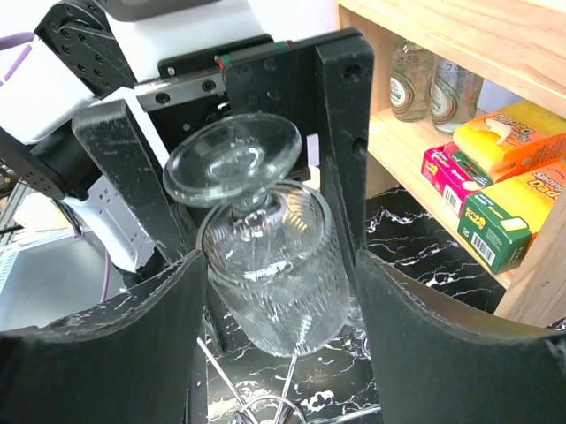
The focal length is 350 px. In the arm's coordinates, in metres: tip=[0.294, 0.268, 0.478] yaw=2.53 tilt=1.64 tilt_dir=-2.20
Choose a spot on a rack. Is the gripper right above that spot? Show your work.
Rack: at (509, 41)
Where the gripper would land: (282, 260)
Error right in the picture ≈ 0.175 m
Error up in the picture ≈ 0.186 m
Picture right, in the arm's axes = (cos(yaw), sin(yaw)) = (cos(2.53), sin(2.53)) = (-0.819, 0.574)
Picture up, in the arm's axes = (-sin(yaw), cos(yaw)) = (-0.574, -0.819)
Move = error right × picture right + error up × picture up = 0.175 × (-0.819, 0.574) + 0.186 × (-0.574, -0.819) = (-0.250, -0.052) m
Goal = tip + move = (0.294, 0.268) + (-0.250, -0.052) = (0.044, 0.216) m
Length of the move = √((-0.250)² + (-0.052)²) = 0.255 m
Lined up (within 0.02 m)? 0.255 ≥ 0.02, so no
